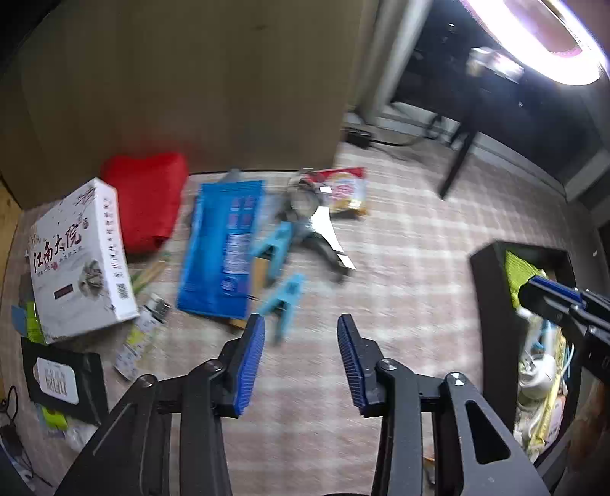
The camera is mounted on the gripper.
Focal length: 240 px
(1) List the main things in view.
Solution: White box with Chinese writing, red pouch, blue packet, blue clips, metal tool, small red packet, black item with a white label, filled black bin, ring light, robot grippers
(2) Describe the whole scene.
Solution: A robot's dark gripper with blue-lined fingertips is open over a checked cloth surface scattered with packets, clips, a white box and other small items. A black bin full of mixed items stands on the right, with part of another robot arm beside it. A bright ring light shines at the top right.
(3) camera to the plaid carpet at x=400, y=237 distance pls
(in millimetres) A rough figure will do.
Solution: 211
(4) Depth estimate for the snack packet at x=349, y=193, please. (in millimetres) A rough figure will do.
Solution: 211
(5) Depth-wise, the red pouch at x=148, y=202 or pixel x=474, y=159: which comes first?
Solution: red pouch at x=148, y=202
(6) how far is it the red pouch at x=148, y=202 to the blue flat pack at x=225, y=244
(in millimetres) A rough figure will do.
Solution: 77
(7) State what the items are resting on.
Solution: They are on a pale pinkish-beige checked cloth.
